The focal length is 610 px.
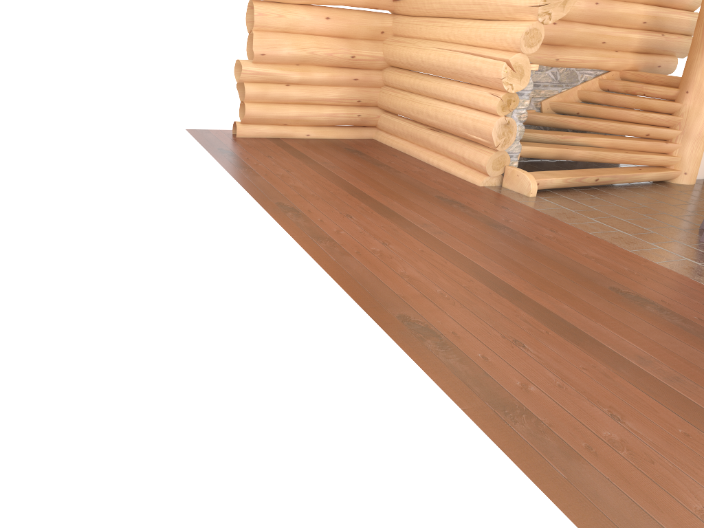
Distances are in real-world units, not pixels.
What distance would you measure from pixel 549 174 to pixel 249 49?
4.85m

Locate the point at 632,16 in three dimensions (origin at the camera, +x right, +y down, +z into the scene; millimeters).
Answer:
(4218, -3721, 9180)

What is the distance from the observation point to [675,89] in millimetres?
8772

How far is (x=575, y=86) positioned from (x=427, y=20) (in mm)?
2541

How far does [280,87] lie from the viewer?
30.6 feet

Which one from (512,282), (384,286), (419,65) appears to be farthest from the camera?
(419,65)

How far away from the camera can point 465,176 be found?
7.98 metres

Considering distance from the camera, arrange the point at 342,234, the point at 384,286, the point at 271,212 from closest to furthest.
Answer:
the point at 384,286 → the point at 342,234 → the point at 271,212

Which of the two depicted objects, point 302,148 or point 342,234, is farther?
point 302,148

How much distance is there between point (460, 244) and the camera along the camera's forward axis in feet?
18.3

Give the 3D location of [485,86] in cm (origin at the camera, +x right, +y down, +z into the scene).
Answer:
(168, -223, 766)

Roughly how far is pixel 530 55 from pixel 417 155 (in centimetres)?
213

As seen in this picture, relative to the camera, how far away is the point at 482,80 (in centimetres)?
757

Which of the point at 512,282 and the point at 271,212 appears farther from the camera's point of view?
the point at 271,212

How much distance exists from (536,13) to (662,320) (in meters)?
4.03

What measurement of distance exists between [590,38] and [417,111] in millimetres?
2779

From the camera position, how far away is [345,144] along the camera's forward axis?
9612 mm

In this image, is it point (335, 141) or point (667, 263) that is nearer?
point (667, 263)

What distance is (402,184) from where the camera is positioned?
7477 millimetres

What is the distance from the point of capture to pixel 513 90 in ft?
24.0

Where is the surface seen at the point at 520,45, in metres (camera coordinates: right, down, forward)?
(1.94, -2.52, 7.04)

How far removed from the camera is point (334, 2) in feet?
30.3

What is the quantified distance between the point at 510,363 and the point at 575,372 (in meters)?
0.38
